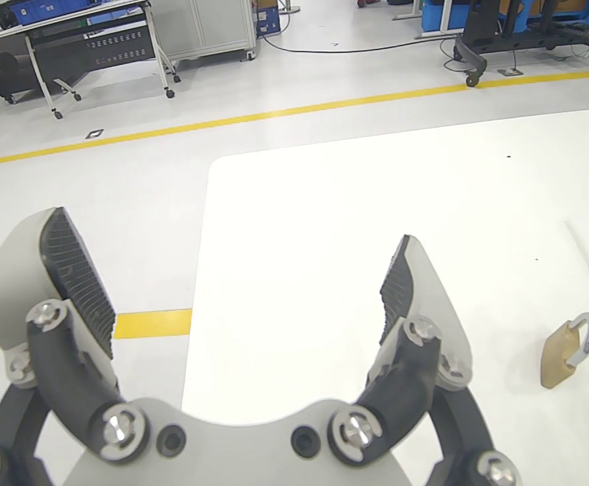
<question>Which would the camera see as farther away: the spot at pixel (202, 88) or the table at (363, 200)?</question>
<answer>spot at pixel (202, 88)</answer>
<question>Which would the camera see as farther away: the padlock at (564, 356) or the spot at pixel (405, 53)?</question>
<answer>spot at pixel (405, 53)</answer>
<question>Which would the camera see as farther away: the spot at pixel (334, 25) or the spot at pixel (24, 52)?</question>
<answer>spot at pixel (334, 25)</answer>
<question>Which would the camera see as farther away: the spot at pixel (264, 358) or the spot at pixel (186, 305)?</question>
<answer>spot at pixel (186, 305)</answer>
